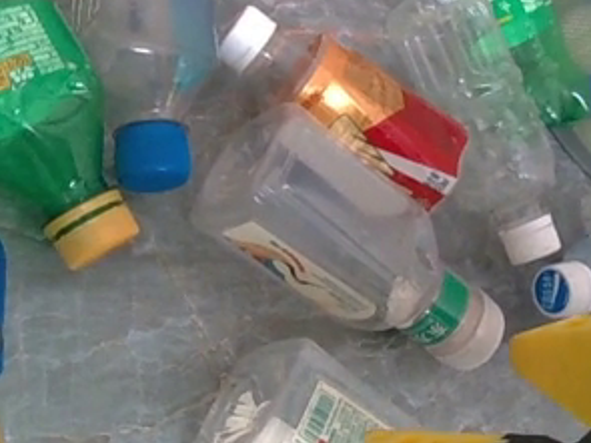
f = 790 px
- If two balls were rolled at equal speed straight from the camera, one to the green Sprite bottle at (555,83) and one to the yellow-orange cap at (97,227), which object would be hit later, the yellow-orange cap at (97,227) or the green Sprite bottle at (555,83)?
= the green Sprite bottle
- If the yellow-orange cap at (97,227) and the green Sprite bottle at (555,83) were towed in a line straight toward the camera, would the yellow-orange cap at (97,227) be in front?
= yes
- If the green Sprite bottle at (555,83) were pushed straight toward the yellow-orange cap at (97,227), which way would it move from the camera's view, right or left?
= left
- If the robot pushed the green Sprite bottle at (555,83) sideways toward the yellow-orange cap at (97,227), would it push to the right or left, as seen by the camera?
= left
